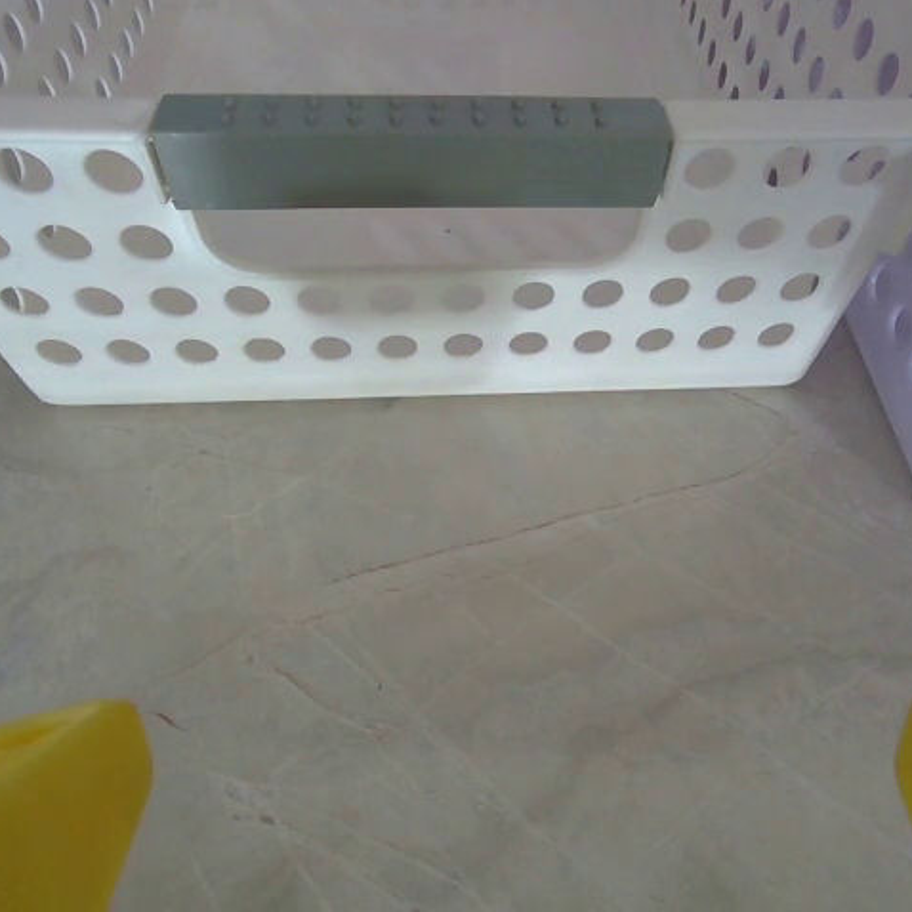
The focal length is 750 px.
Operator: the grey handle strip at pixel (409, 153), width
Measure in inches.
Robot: 0.7 in
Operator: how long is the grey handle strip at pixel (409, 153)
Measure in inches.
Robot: 3.1 in
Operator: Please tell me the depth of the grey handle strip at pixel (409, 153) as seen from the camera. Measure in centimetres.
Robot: 11.5 cm
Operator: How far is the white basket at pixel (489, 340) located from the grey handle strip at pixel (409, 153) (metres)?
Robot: 0.058 m
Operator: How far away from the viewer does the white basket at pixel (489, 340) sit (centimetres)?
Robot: 16.8 cm
